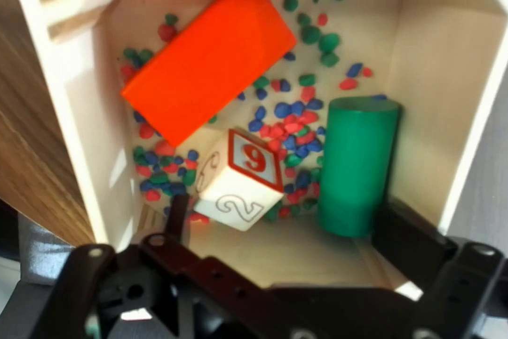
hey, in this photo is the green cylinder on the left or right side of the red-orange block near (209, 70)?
Right.
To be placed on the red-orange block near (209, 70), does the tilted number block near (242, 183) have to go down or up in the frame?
Up.
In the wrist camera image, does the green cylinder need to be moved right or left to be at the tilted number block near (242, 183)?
Left.
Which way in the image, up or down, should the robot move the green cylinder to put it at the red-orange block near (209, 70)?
Up.
